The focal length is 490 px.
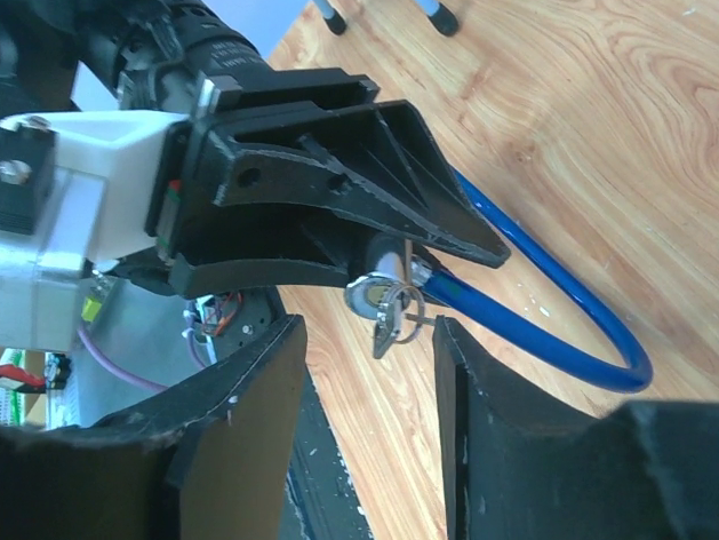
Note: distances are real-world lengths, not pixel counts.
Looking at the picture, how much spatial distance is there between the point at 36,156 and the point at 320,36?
1.775ft

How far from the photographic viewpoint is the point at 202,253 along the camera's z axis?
6.98 inches

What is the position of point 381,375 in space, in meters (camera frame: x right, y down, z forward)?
(0.019, 0.089, 0.412)

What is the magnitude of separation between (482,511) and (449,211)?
14.5 cm

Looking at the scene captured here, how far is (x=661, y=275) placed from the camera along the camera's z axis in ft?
0.94

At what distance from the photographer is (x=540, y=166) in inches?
14.07

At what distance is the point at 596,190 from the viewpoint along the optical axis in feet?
1.07

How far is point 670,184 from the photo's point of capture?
294 millimetres

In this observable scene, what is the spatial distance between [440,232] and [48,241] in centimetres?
12.4

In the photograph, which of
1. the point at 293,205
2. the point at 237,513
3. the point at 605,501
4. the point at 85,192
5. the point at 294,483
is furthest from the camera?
the point at 294,483

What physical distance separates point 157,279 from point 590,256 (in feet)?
1.24

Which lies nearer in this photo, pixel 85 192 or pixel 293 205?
pixel 85 192

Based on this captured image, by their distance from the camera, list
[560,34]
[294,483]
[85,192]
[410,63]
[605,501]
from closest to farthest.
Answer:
1. [605,501]
2. [85,192]
3. [560,34]
4. [294,483]
5. [410,63]

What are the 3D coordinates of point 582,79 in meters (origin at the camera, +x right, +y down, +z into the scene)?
(0.164, -0.140, 0.350)

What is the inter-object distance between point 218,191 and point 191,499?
9.9cm

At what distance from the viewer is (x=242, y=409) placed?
0.293 ft

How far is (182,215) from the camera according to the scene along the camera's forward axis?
0.17 metres

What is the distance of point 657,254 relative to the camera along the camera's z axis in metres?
0.29

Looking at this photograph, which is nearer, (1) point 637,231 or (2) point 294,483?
(1) point 637,231

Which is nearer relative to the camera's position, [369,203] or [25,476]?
[25,476]

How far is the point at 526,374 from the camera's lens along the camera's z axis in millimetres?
329

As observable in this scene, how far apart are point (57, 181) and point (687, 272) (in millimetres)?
309

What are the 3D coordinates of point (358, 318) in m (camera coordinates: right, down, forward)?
(0.000, 0.044, 0.444)
